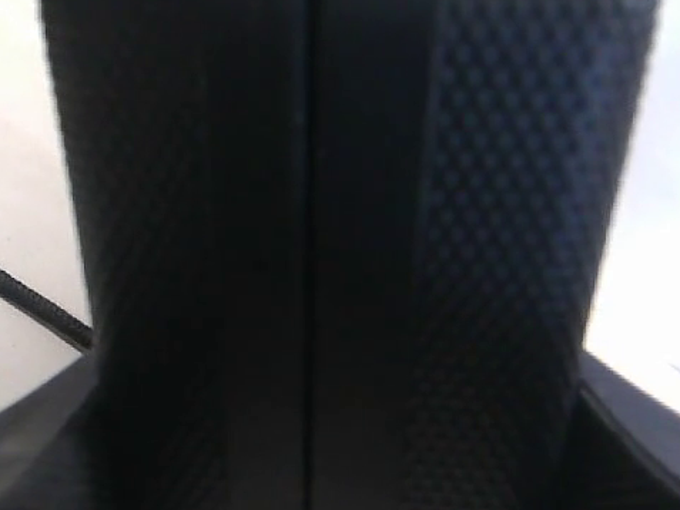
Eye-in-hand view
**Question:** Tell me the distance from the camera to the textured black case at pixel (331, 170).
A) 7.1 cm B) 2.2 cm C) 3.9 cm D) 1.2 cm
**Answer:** A

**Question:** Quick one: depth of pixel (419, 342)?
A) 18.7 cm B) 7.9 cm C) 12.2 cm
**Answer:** B

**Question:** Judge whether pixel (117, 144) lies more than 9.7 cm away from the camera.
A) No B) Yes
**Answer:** A

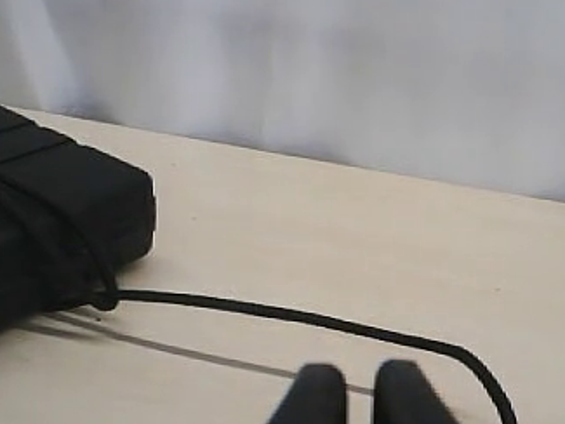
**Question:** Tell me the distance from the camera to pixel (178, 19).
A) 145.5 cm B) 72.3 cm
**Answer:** B

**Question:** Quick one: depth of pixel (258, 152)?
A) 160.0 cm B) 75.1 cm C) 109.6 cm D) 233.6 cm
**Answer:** B

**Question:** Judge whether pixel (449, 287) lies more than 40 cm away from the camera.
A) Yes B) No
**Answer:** A

